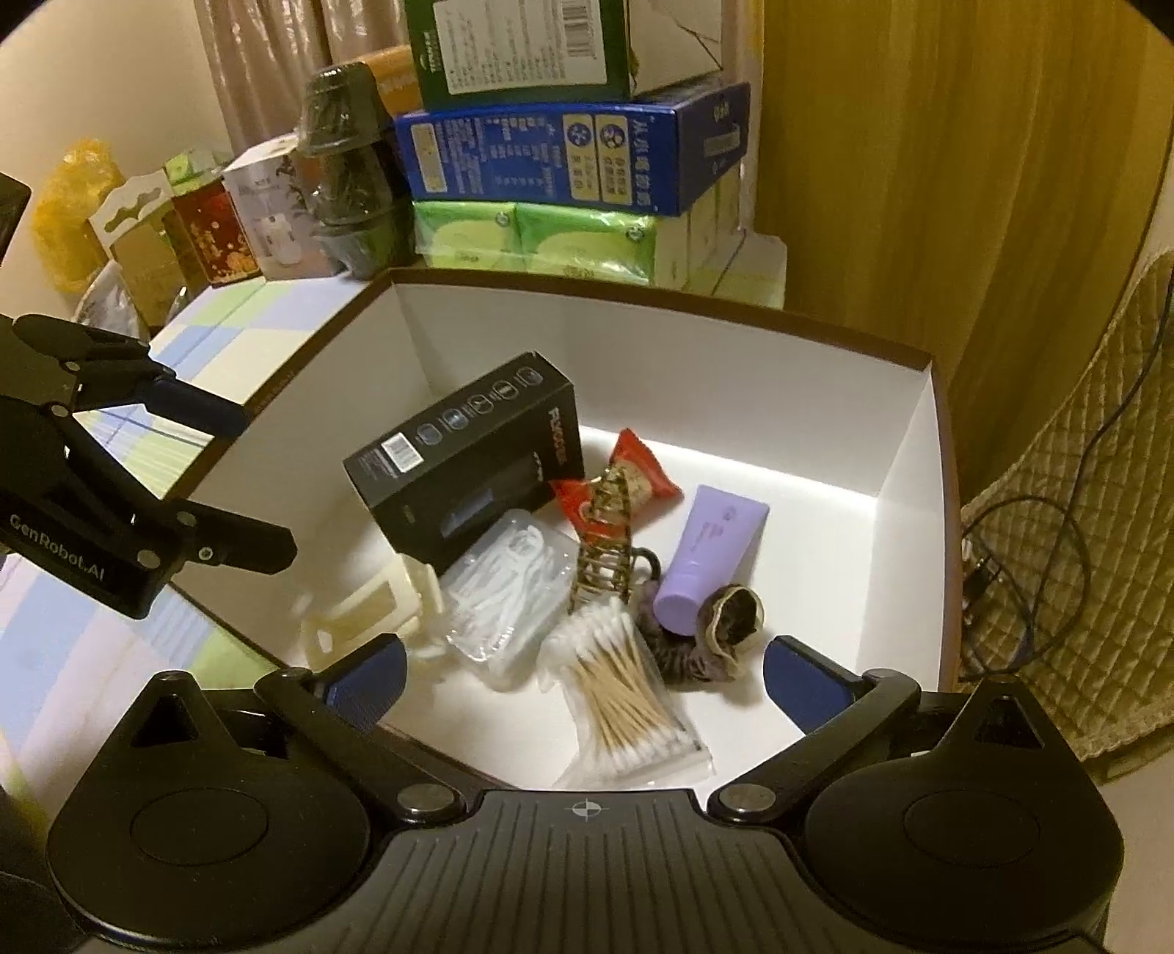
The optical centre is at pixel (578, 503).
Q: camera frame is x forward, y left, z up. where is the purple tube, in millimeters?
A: (297, -77, -7)
